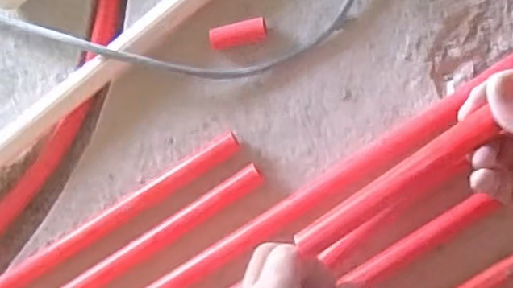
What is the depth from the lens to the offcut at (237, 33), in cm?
56.3
